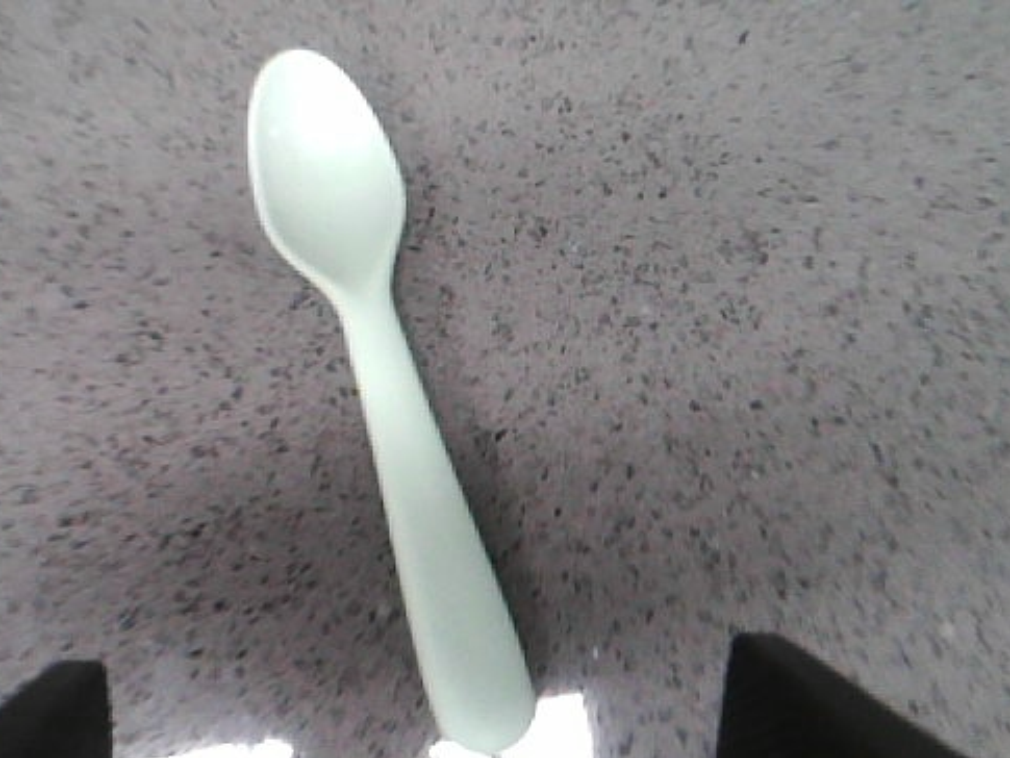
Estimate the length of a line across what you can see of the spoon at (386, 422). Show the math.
Physical span ≈ 15.8 cm
Endpoints: (291, 50), (470, 748)
Span in the image = √((470 − 291)² + (748 − 50)²) = 721 px
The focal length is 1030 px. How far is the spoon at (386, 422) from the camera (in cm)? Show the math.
Depth = focal length × physical span / span in the image = 1030 × 15.8 / 721 = 22.6 cm
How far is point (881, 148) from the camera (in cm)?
24.8
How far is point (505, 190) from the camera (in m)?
0.242
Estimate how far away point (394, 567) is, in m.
0.232
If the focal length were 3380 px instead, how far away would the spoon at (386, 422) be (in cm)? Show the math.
Depth = focal length × physical span / span in the image = 3380 × 15.8 / 721 = 74.1 cm
